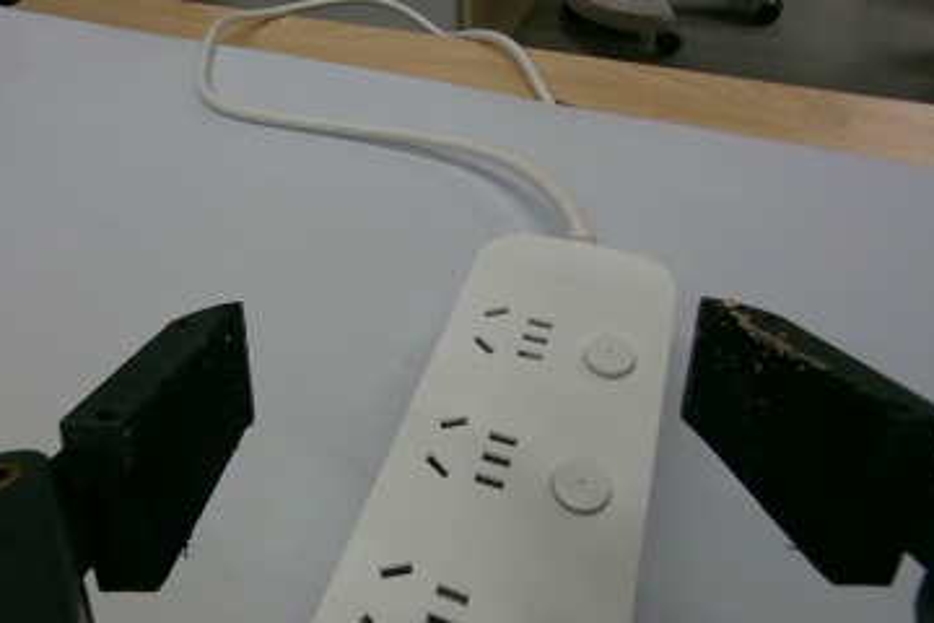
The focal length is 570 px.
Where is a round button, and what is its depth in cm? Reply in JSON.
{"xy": [579, 481], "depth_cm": 14.2}
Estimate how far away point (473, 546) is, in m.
0.136
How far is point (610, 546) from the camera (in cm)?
13.3
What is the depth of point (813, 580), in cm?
15.2
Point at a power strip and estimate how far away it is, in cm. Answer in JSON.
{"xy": [502, 525], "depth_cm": 13.8}
